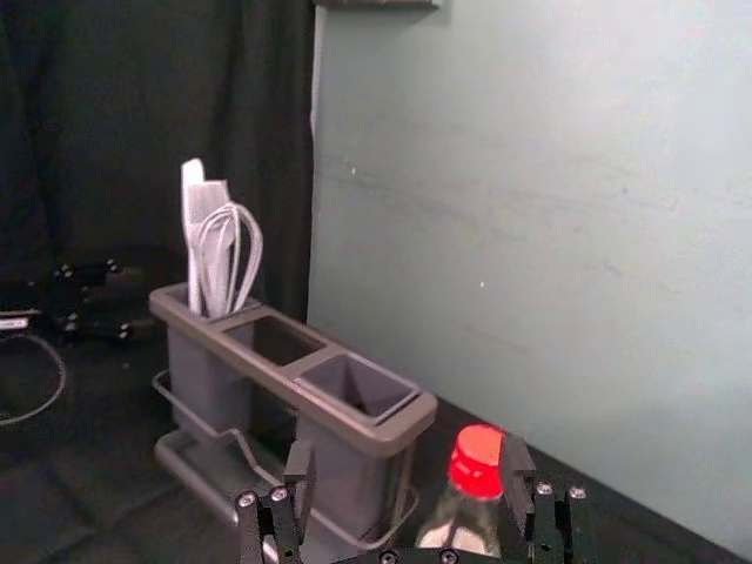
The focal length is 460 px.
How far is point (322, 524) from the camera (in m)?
0.302
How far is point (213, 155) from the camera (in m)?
0.921
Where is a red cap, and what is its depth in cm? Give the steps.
Position in the image: (474, 464)
Opposite edges: (476, 425), (476, 497)
Apparent size = 497 − 425 = 72 px
Actual size ≈ 3.5 cm
Distance = focal length × actual size / apparent size = 460 × 3.5 / 72 = 22.4 cm
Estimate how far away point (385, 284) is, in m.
0.949
